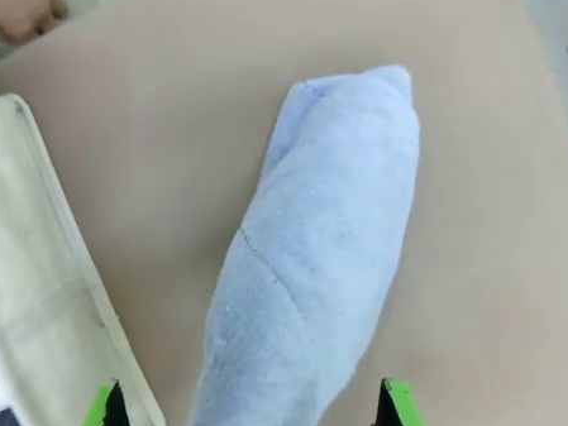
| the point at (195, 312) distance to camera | 29.7 cm |
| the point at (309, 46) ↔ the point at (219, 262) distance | 14.9 cm |
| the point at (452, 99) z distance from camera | 27.4 cm |
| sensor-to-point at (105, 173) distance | 29.2 cm |
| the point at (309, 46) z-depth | 27.8 cm |
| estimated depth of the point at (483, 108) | 27.3 cm |
